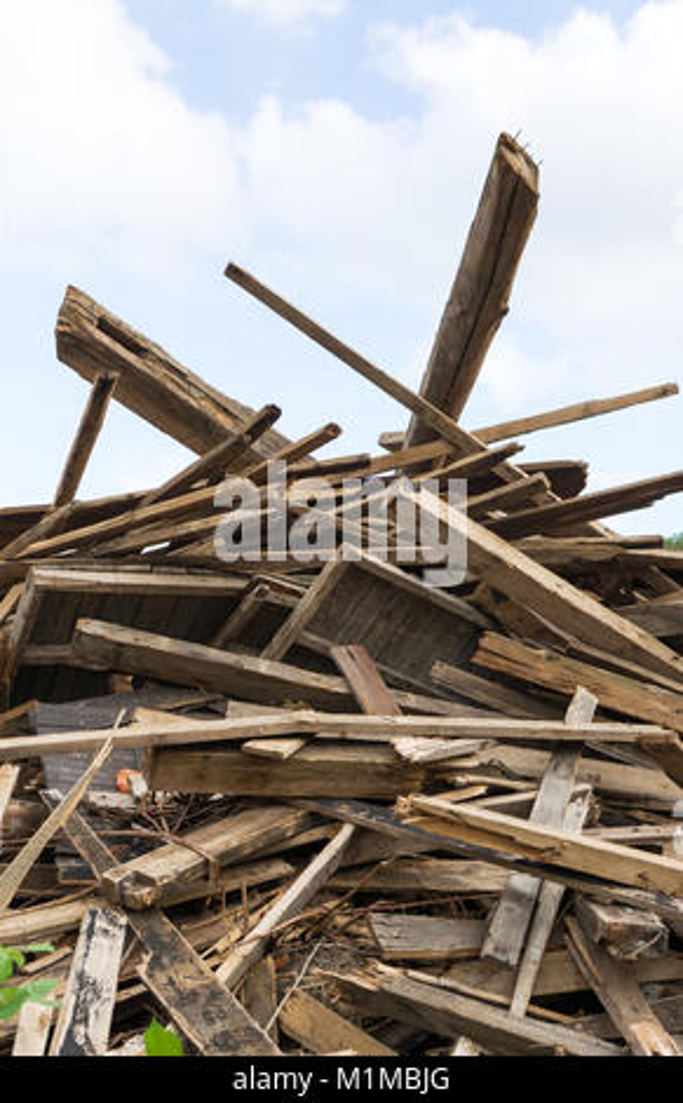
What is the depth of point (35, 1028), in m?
2.983
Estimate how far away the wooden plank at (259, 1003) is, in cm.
362.9
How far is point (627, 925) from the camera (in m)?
3.670
